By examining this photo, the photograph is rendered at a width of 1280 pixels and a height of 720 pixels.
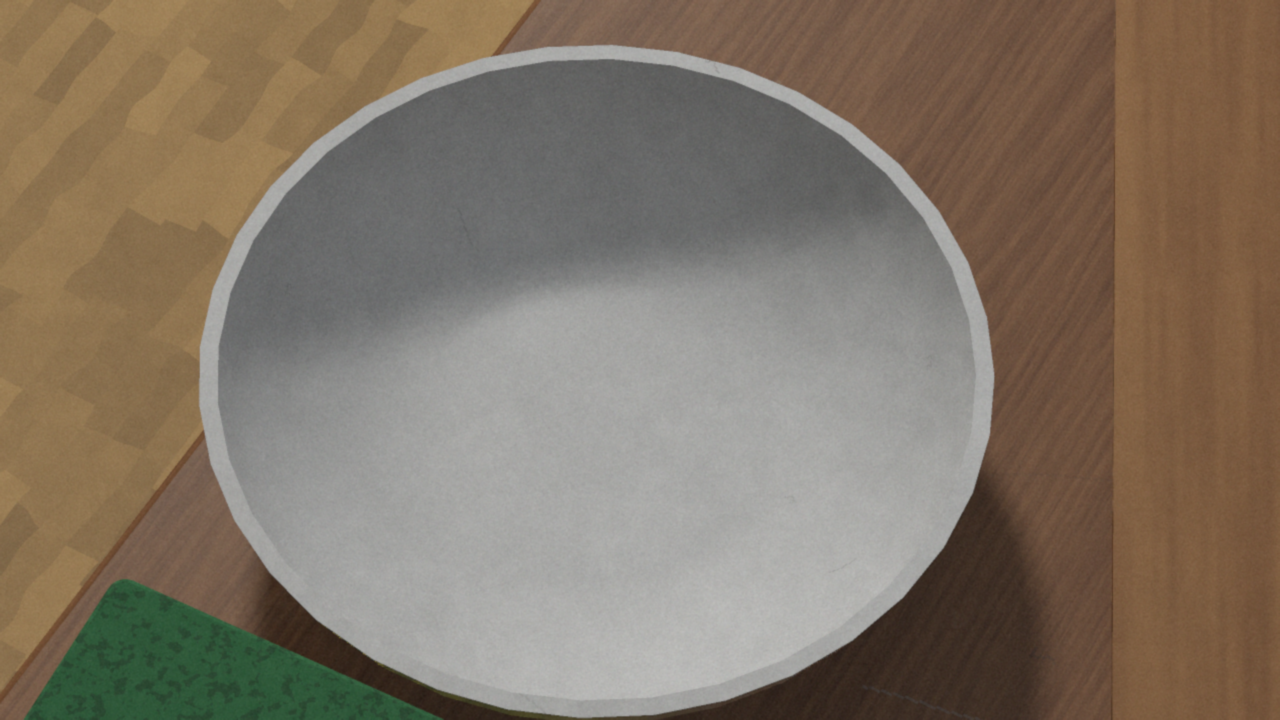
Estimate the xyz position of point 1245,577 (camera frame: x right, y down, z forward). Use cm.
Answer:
(10.2, 3.7, 59.6)

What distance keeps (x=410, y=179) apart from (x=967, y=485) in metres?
0.12

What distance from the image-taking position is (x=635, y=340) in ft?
2.02

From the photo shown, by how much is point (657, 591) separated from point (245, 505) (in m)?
0.07

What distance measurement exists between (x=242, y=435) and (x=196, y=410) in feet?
3.06

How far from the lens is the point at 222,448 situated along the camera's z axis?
1.872 ft

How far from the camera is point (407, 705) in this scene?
0.54 meters

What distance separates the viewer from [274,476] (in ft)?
1.92

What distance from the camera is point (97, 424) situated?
150.2 cm

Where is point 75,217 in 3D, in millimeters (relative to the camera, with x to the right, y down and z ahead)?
(-250, -63, 1560)

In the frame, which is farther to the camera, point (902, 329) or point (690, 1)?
point (690, 1)

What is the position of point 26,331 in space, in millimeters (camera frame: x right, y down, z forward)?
(-266, -12, 1527)

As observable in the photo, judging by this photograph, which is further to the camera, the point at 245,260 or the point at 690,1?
the point at 690,1

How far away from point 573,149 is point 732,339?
0.144 feet

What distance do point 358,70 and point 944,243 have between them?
103.3 centimetres

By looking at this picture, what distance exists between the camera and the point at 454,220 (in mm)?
620

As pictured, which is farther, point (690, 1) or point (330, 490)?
point (690, 1)

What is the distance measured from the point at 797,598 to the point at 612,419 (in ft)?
0.16

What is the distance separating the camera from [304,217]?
1.980 ft

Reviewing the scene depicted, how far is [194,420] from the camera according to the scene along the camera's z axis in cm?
150.4

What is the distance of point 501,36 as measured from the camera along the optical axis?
1.62 metres
